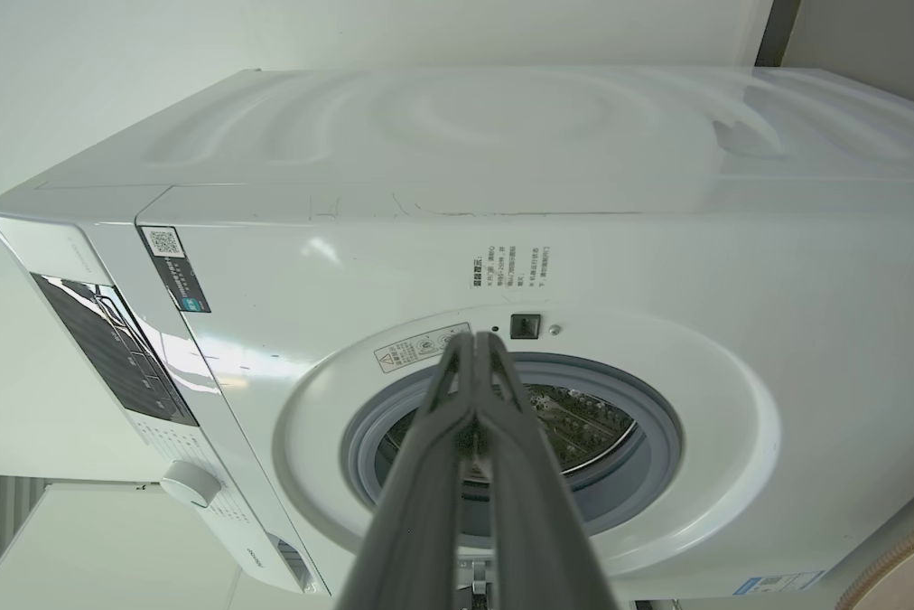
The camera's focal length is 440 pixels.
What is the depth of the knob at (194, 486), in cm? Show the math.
Physical size ≈ 5.2 cm
Edges: (167, 471), (213, 497)
Apparent size = sqrt((213 - 167)^2 + (497 - 471)^2) = 53 px
Distance = focal length * physical size / apparent size = 440 * 5.2 / 53 = 43.2 cm
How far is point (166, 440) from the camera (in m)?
0.417
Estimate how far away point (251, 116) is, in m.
0.420
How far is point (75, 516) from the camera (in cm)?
146.1
